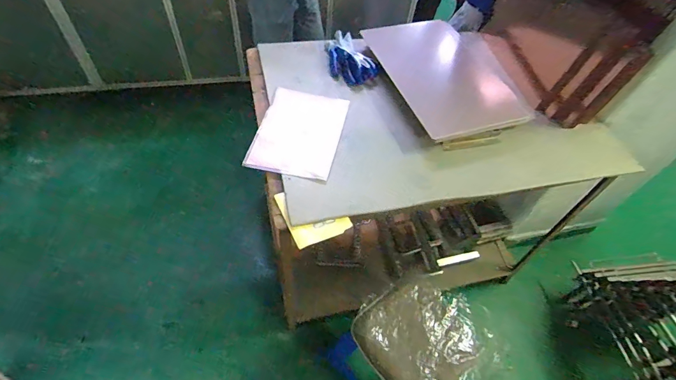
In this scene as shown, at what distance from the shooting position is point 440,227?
172.2cm

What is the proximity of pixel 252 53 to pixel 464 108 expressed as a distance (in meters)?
0.901

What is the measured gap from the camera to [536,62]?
1301mm

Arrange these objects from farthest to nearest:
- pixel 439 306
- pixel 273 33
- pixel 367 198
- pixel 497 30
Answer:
pixel 273 33
pixel 497 30
pixel 439 306
pixel 367 198

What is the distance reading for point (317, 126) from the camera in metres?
1.058

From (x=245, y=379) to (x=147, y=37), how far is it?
1.769 meters

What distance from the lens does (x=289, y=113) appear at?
3.526 feet

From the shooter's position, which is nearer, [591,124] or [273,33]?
[591,124]

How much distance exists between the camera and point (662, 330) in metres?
1.591

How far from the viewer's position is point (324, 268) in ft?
4.395

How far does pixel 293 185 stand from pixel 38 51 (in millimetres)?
1846

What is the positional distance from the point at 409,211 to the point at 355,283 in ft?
1.978

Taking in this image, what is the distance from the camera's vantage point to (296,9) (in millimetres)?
1736

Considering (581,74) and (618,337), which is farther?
(618,337)

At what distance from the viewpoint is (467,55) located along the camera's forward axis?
5.279 feet

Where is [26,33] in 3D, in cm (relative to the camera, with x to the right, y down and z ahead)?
(-154.9, -77.8, 184.9)

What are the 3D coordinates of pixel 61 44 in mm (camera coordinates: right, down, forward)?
(-1412, -744, 1900)

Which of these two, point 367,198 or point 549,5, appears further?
point 549,5

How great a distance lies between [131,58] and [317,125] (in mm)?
1509

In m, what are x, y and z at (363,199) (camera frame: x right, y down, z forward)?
(0.063, 0.024, 0.914)

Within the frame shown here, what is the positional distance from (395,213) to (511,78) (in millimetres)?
738

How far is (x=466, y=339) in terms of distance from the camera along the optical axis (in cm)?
116.6

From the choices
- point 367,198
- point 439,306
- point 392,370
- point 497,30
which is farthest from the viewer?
point 497,30
